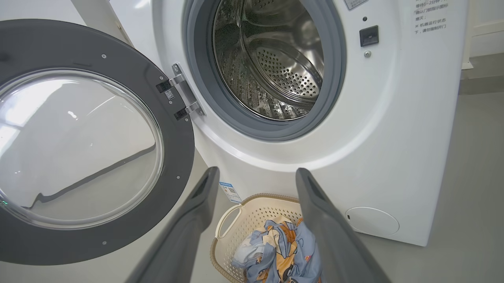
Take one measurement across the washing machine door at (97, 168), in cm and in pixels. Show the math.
True size ~ 46.3 cm
Edge pixels: (97, 30), (97, 256)
Size in the image = 256 - 30 = 226 px
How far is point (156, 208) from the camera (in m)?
0.489
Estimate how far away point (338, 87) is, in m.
0.297
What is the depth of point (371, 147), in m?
0.309
